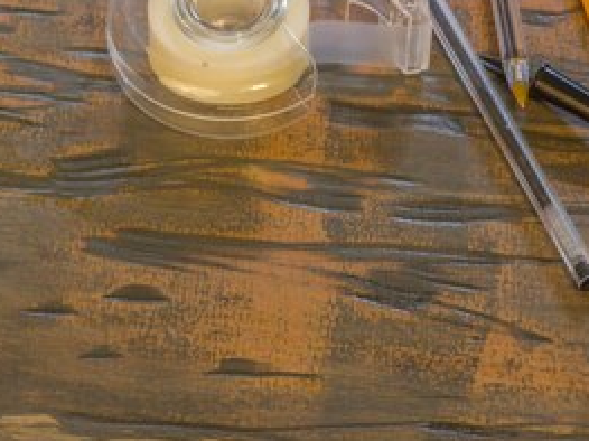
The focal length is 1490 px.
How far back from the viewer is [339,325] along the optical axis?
2.03 ft

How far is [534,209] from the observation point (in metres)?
0.65

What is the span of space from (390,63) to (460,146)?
0.06 meters

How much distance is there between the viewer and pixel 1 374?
605 mm

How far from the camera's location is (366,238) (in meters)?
0.64

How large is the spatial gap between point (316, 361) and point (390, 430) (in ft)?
0.14

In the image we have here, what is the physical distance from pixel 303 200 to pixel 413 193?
5cm

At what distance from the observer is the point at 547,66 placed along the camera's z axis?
0.68m

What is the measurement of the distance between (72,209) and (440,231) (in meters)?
0.16

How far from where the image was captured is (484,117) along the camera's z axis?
67 cm

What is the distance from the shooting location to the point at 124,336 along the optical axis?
0.62 metres

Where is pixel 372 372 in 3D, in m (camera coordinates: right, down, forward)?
(0.03, 0.06, 0.61)

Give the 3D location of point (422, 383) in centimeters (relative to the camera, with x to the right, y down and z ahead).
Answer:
(5, 7, 60)

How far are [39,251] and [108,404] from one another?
8cm

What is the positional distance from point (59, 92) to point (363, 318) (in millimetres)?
181

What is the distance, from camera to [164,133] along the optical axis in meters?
0.67

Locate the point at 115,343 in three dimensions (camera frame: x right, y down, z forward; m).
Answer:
(-0.07, 0.05, 0.61)

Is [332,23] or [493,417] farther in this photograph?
[332,23]

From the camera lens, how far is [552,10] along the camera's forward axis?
0.71 meters
